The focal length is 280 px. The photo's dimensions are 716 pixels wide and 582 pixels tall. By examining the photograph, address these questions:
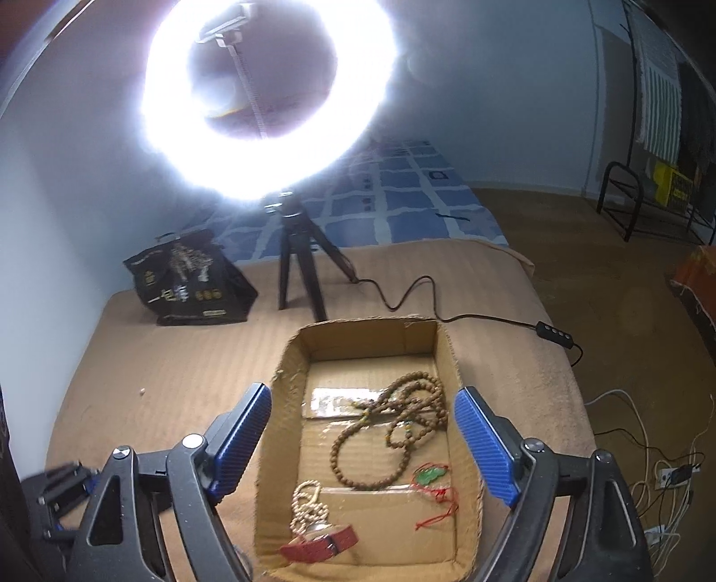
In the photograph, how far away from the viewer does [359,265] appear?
1.580 ft

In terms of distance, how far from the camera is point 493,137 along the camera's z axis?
1.213m

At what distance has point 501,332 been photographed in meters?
0.340

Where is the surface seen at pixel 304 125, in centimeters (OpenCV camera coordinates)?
(-5.2, -17.3, 21.1)

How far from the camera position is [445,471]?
0.228 meters

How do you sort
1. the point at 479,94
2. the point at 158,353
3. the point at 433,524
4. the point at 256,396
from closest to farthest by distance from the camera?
the point at 256,396 < the point at 433,524 < the point at 158,353 < the point at 479,94

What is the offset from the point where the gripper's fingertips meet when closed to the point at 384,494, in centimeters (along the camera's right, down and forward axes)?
(2.2, 13.9, 9.3)

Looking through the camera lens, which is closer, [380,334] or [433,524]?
[433,524]

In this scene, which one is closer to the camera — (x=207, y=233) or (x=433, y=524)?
(x=433, y=524)

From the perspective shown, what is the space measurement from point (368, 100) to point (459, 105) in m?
1.415

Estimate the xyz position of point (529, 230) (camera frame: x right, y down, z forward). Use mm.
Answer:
(811, -386, 1104)

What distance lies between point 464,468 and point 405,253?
0.376 meters

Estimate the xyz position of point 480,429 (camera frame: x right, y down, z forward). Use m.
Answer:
(0.043, 0.043, 0.086)

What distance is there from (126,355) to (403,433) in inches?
21.36

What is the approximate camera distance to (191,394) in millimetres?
336

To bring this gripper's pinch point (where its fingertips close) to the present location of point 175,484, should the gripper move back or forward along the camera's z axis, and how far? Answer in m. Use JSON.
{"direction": "back", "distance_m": 0.079}

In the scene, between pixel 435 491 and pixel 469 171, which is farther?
pixel 469 171

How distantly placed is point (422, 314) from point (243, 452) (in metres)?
0.330

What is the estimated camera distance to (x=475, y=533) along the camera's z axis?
0.142m

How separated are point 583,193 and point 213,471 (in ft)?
7.247

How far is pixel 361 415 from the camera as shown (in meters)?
0.284

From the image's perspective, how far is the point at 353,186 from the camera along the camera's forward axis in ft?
2.601

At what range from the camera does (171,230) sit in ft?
2.642

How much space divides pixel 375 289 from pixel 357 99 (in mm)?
291

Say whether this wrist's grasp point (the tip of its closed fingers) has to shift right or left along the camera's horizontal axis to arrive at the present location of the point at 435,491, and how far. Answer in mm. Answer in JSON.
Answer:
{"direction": "right", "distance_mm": 70}

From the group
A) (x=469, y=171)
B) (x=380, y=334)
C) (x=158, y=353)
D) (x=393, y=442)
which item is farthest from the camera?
(x=469, y=171)

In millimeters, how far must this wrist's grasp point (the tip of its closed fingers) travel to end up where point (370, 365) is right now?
203
